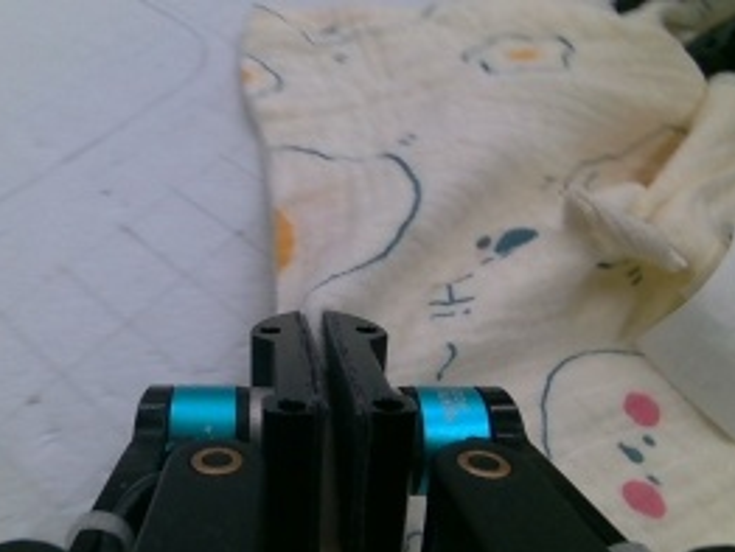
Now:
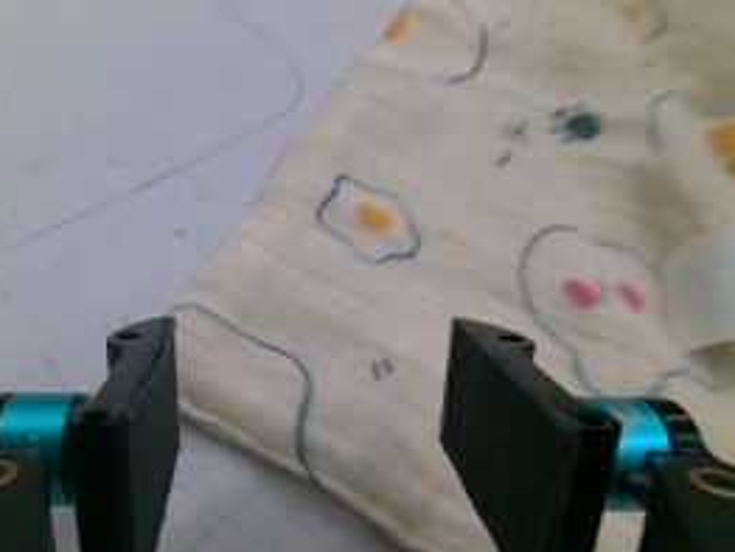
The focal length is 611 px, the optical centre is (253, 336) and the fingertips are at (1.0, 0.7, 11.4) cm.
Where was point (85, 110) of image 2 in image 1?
[10, 103]
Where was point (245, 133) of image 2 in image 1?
[157, 100]
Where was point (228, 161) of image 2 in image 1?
[144, 126]
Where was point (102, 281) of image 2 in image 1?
[39, 242]
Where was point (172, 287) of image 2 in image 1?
[100, 237]
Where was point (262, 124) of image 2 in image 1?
[172, 90]
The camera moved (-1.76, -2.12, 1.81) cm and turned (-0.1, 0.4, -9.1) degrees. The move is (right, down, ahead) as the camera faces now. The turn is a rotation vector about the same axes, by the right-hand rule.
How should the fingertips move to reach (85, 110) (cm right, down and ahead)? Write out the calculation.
In image 1: (10, 103)
Lens distortion: small
Without the rotation = (10, 103) rotated by (0.1, -0.4, 9.1) degrees = (45, 65)
Disparity in y = 65 - 110 = -45 px
Pixels from centre = 65 - 336 = -271 px
Depth = (focal length · move down - pixels from centre · move ahead) / disparity = (611 · (-2.12) - (-271) · 1.81) / (-45) = (-1295.32 - (-490.51)) / (-45) = -804.81 / (-45) = 17.9 cm
Right of the camera = (x - centre x) · depth / focal length = (85 - 253) · 17.9 / 611 = -4.9 cm
Down from the camera = (y - centre y) · depth / focal length = (110 - 336) · 17.9 / 611 = -6.6 cm
From the fingertips = (right, down, depth) - fingertips = (-4.9, -6.6, 17.9) - (1.0, 0.7, 11.4) = (-5.9, -7.3, 6.5) cm
Between the fingers? no
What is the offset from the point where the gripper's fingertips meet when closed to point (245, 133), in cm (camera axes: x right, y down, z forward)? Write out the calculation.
In image 1: (157, 100)
Lens distortion: small
Without the rotation = (157, 100) rotated by (0.1, -0.4, 9.1) degrees = (191, 86)
Disparity in x = 191 - 245 = -54 px
Pixels from centre = 191 - 253 = -62 px
Depth = (focal length · move right - pixels from centre · move ahead) / disparity = (611 · (-1.76) - (-62) · 1.81) / (-54) = (-1075.36 - (-112.22)) / (-54) = -963.14 / (-54) = 17.8 cm
Right of the camera = (x - centre x) · depth / focal length = (245 - 253) · 17.8 / 611 = -0.2 cm
Down from the camera = (y - centre y) · depth / focal length = (133 - 336) · 17.8 / 611 = -5.9 cm
From the fingertips = (right, down, depth) - fingertips = (-0.2, -5.9, 17.8) - (1.0, 0.7, 11.4) = (-1.2, -6.6, 6.4) cm
Between the fingers? no
